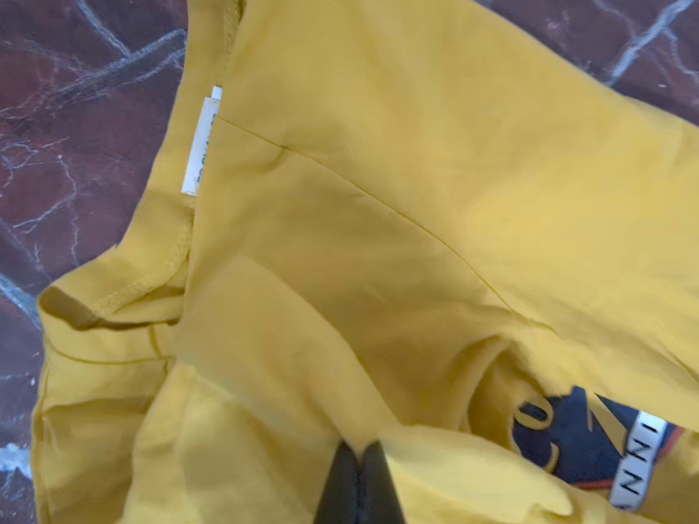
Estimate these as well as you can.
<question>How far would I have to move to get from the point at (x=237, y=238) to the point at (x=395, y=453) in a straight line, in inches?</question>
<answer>4.0</answer>
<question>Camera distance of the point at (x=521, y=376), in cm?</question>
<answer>20.5</answer>
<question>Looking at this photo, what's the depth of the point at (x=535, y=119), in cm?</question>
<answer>18.5</answer>
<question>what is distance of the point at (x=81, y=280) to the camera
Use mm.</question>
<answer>173</answer>
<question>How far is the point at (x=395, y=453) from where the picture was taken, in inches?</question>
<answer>4.4</answer>
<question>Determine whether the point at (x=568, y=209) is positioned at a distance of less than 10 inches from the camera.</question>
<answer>Yes</answer>
